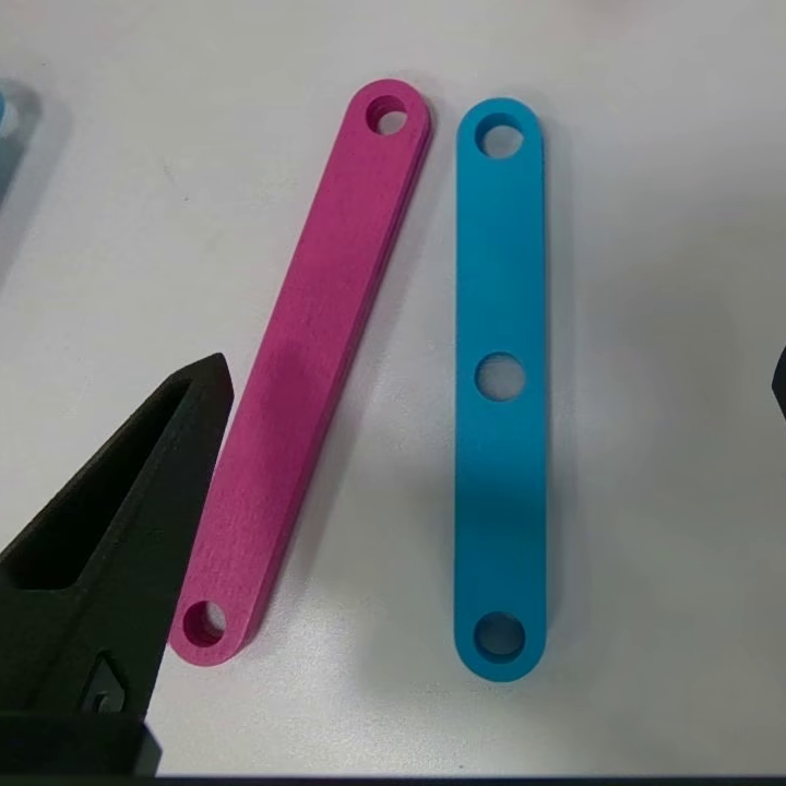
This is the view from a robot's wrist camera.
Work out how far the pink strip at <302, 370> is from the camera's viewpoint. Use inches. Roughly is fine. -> 6
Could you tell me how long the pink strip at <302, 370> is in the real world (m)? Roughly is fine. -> 0.13
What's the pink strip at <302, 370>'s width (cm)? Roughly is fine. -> 2
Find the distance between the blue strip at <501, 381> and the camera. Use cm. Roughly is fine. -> 15
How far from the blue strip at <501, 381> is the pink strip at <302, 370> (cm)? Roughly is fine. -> 4
